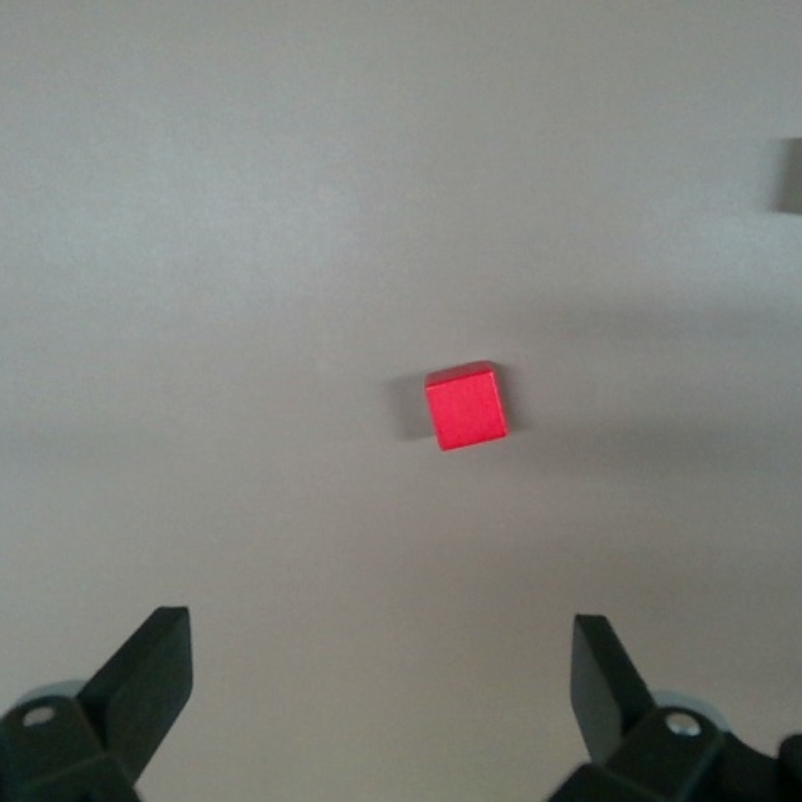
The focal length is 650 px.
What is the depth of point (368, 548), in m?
0.537
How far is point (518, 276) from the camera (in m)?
0.486
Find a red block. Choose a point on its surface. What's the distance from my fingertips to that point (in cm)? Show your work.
Where the fingertips would meet: at (381, 653), depth: about 16.4 cm
Red block: at (460, 393), depth: about 45.7 cm
Ahead = object depth - fingertip depth = 45.7 - 16.4 = 29.3 cm
Right of the fingertips: about 3.7 cm
Down from the fingertips: about -7.3 cm
Total distance = sqrt(ahead^2 + right^2 + down^2) = sqrt(29.3^2 + 3.7^2 + (-7.3)^2) = 30.4 cm
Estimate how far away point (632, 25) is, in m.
0.446
